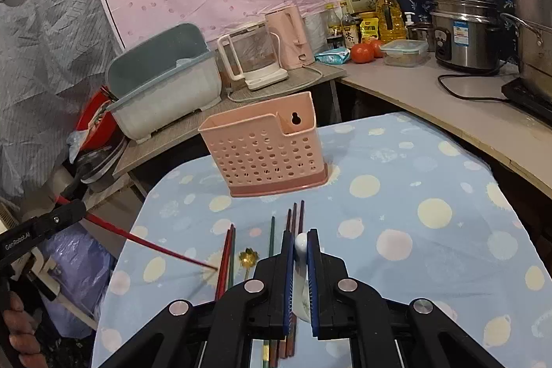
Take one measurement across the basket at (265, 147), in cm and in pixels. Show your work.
True size ≈ 15.9 cm
Edge pixels: (253, 103), (273, 193)
Size in the image = √((273 − 253)² + (193 − 103)²) = 92 px
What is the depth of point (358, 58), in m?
0.802
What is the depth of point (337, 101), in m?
0.815
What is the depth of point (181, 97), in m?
0.665
